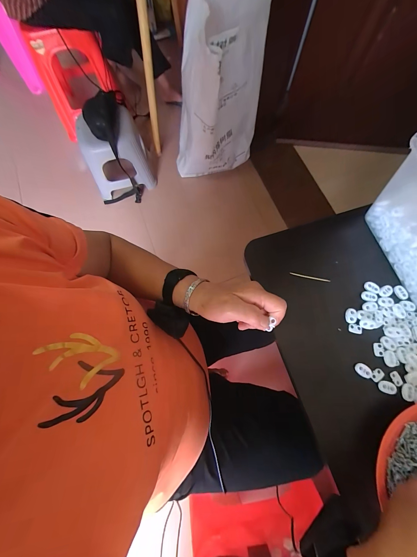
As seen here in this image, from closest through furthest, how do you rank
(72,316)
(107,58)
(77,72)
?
(72,316) < (107,58) < (77,72)

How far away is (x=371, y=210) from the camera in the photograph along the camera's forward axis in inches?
14.89

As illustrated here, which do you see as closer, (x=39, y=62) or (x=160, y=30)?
(x=39, y=62)

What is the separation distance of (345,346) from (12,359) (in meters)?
0.394

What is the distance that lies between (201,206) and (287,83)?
81.1 cm

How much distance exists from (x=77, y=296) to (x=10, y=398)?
0.305 ft

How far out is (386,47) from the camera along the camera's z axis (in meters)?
0.979

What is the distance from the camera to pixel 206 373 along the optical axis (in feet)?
1.407

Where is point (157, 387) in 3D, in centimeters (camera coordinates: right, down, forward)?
(-6.0, 12.7, 27.1)

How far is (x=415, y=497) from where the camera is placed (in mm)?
232

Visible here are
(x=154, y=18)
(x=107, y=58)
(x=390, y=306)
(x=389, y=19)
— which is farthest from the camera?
(x=154, y=18)

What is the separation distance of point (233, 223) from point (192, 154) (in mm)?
402

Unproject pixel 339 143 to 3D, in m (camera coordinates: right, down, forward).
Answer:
(0.782, -0.801, 1.374)

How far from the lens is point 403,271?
1.167ft

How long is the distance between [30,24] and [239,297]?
1.461 meters

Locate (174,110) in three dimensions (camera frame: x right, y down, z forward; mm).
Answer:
(-222, -1107, 1522)

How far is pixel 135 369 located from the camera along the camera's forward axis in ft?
0.832

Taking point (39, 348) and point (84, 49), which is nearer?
point (39, 348)

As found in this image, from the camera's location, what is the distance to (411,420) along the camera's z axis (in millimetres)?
293

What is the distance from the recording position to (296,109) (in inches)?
52.48

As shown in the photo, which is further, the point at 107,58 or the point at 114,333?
the point at 107,58

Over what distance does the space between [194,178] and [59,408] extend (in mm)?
1322

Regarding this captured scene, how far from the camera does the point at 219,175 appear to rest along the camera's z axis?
1.329m
